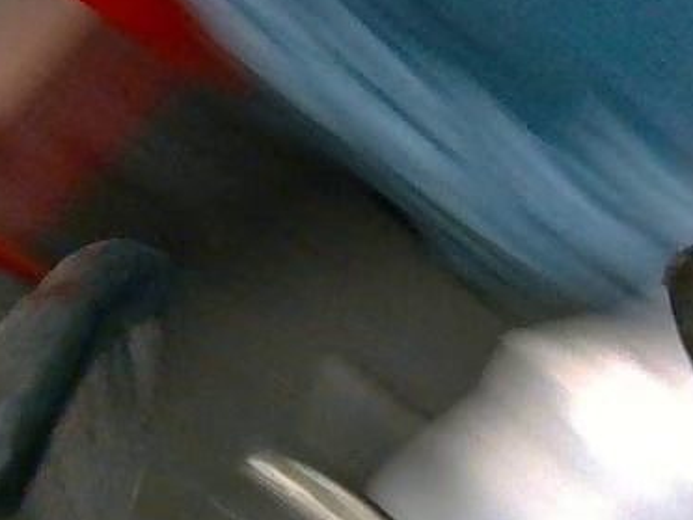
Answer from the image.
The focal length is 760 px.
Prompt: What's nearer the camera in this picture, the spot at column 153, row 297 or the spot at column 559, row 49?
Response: spot at column 153, row 297

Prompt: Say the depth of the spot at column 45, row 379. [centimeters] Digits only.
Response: 6.5

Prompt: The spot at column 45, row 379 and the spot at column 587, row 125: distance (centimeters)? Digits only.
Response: 14.2

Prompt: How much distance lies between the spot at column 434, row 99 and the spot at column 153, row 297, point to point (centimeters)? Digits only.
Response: 13.7

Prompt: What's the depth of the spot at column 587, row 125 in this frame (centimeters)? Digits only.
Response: 17.4

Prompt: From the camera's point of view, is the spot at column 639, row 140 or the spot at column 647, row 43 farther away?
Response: spot at column 639, row 140

